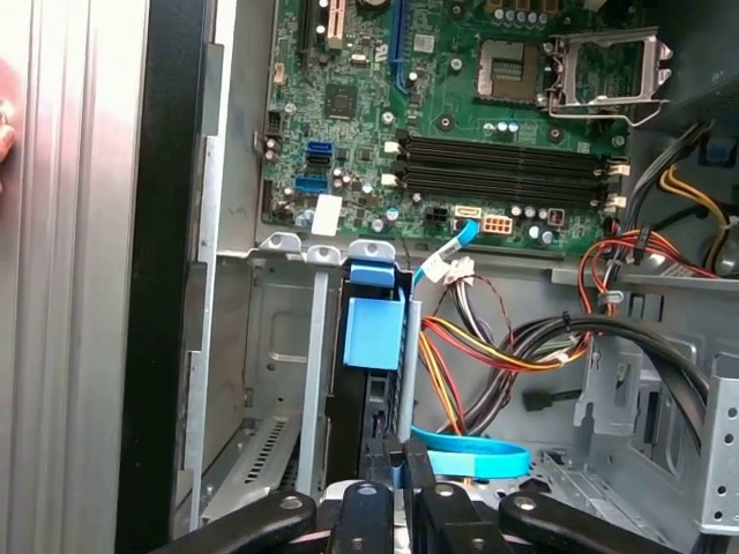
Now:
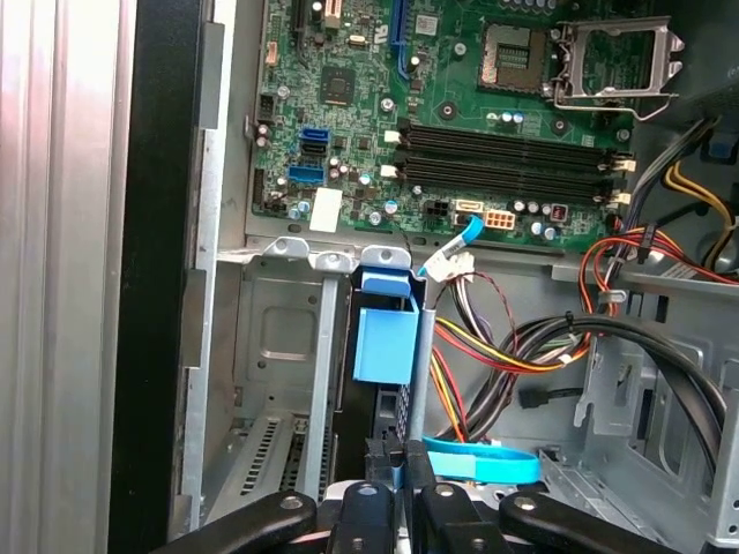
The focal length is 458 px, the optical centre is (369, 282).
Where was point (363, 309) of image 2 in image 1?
[352, 299]
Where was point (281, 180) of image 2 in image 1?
[288, 190]
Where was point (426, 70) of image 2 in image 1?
[425, 85]
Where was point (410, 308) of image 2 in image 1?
[397, 298]
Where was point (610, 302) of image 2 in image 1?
[608, 303]
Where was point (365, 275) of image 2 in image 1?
[353, 267]
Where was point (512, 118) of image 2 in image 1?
[507, 127]
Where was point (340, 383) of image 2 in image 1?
[332, 370]
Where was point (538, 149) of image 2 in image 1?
[534, 156]
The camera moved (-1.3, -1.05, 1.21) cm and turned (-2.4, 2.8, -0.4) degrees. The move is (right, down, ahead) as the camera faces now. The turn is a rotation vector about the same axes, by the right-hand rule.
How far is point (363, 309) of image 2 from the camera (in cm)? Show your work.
In image 1: (352, 299)
Lens distortion: small
With the camera's turn undone = (352, 299) rotated by (2.4, -2.8, 0.4) degrees = (329, 280)
Disparity in x = 329 − 363 = -34 px
Pixels from centre = 329 − 369 = -40 px
Depth = (focal length × move right − pixels from centre × move ahead) ÷ disparity = (458 × (-1.3) − (-40) × 1.21) ÷ (-34) = (-595.4 − (-48.4)) ÷ (-34) = -547 ÷ (-34) = 16.1 cm
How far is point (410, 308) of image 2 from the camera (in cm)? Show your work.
In image 1: (397, 298)
Lens distortion: small
With the camera's turn undone = (397, 298) rotated by (2.4, -2.8, 0.4) degrees = (375, 279)
Disparity in x = 375 − 410 = -35 px
Pixels from centre = 375 − 369 = 6 px
Depth = (focal length × move right − pixels from centre × move ahead) ÷ disparity = (458 × (-1.3) − 6 × 1.21) ÷ (-35) = (-595.4 − 7.26) ÷ (-35) = -602.66 ÷ (-35) = 17.2 cm
